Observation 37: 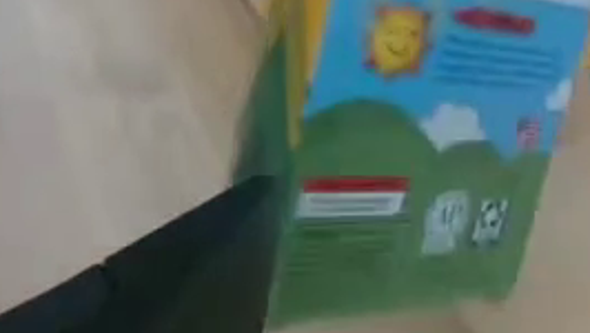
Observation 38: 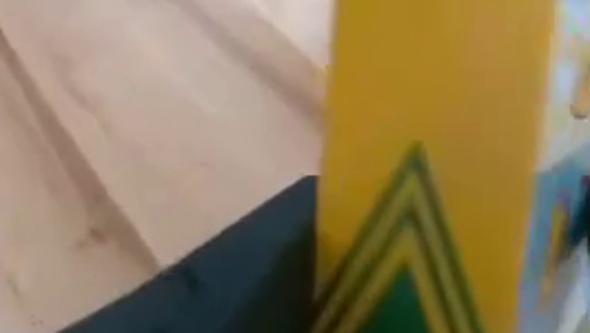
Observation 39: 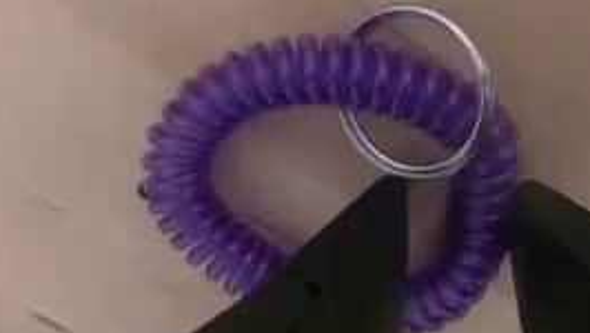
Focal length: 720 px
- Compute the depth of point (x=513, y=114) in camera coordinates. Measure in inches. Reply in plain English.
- The camera is separated from point (x=513, y=114) by 3.9 inches.
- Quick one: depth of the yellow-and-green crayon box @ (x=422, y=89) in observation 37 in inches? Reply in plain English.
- The distance between the lens and the yellow-and-green crayon box @ (x=422, y=89) in observation 37 is 5.5 inches.
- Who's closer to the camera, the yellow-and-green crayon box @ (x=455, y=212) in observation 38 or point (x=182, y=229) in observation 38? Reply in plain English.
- Of the yellow-and-green crayon box @ (x=455, y=212) in observation 38 and point (x=182, y=229) in observation 38, nearest the camera position is the yellow-and-green crayon box @ (x=455, y=212) in observation 38.
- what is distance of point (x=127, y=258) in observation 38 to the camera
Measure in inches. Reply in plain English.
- The camera sees point (x=127, y=258) in observation 38 at a depth of 8.5 inches.
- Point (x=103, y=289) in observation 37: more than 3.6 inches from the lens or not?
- no
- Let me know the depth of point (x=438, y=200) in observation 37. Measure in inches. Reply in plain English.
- Looking through the camera, point (x=438, y=200) in observation 37 is about 6.0 inches away.
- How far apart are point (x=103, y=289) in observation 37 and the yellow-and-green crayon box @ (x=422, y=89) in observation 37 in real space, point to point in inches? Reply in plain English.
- The segment joining point (x=103, y=289) in observation 37 and the yellow-and-green crayon box @ (x=422, y=89) in observation 37 has a length of 3.3 inches.
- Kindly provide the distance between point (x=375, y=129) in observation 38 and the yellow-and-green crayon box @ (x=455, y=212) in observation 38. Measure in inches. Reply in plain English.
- The straight-line distance between point (x=375, y=129) in observation 38 and the yellow-and-green crayon box @ (x=455, y=212) in observation 38 is 0.5 inches.
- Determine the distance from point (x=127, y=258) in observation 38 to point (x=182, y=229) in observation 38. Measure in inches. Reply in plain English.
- The segment joining point (x=127, y=258) in observation 38 and point (x=182, y=229) in observation 38 has a length of 0.7 inches.
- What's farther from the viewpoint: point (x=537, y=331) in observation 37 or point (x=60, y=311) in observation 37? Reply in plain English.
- Of point (x=537, y=331) in observation 37 and point (x=60, y=311) in observation 37, the one sitting further away is point (x=537, y=331) in observation 37.
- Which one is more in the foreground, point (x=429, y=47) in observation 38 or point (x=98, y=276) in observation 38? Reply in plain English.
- Between point (x=429, y=47) in observation 38 and point (x=98, y=276) in observation 38, the lens is nearest to point (x=429, y=47) in observation 38.
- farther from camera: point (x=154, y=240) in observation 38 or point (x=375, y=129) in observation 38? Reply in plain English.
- Of point (x=154, y=240) in observation 38 and point (x=375, y=129) in observation 38, the camera is farther from point (x=154, y=240) in observation 38.
